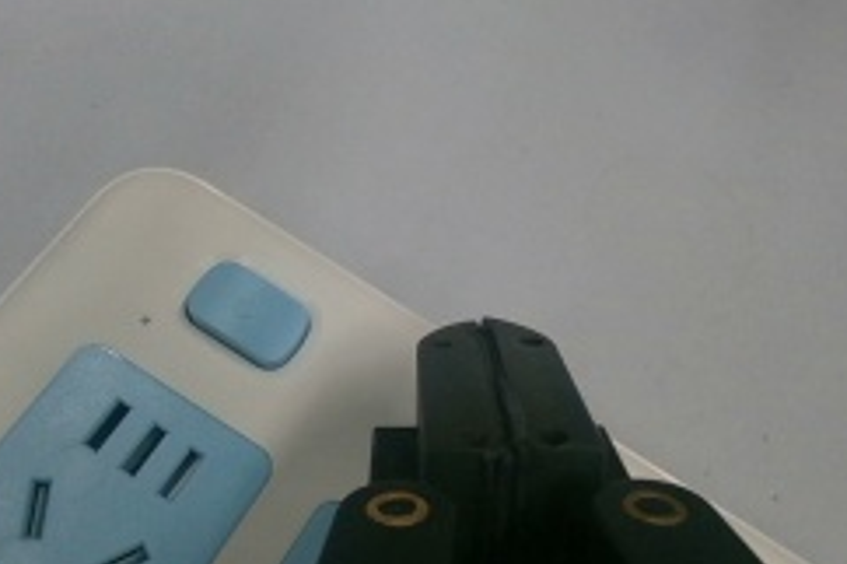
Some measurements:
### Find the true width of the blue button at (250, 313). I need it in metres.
I'd estimate 0.012 metres.

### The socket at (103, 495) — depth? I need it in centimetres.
Close to 10.8 centimetres.

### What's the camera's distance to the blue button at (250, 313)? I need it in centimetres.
Roughly 11.9 centimetres from the viewpoint.

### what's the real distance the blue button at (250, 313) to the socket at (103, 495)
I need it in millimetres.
~34 millimetres

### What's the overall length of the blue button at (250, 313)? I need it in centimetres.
Looks like 1.9 centimetres.

